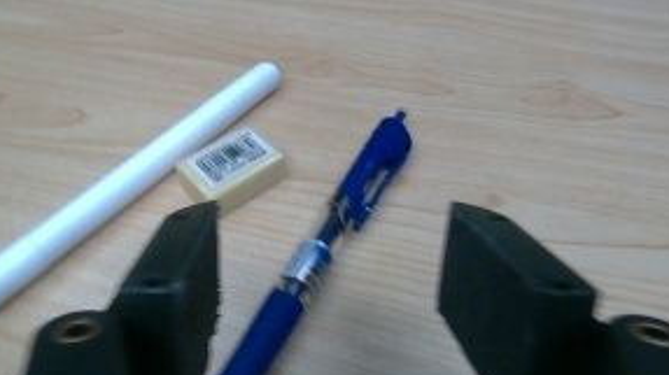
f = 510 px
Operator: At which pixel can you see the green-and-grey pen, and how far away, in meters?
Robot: The camera can't see the green-and-grey pen from here.
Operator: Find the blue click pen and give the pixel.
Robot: (325, 262)
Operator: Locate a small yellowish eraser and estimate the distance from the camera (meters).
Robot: (231, 161), 0.176 m
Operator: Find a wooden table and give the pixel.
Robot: (546, 71)
